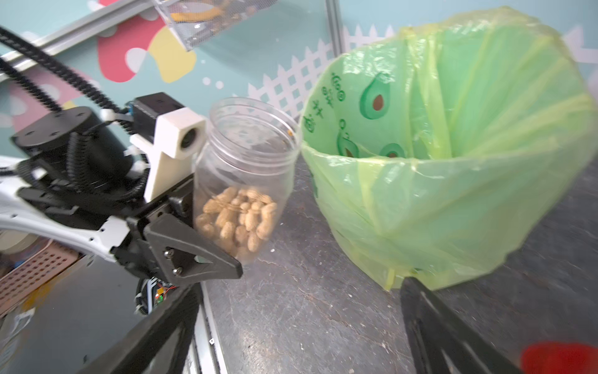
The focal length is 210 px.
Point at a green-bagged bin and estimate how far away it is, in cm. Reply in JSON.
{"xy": [449, 120], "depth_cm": 29.3}
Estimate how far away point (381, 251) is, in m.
0.232
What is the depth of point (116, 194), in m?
0.204
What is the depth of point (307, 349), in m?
0.317
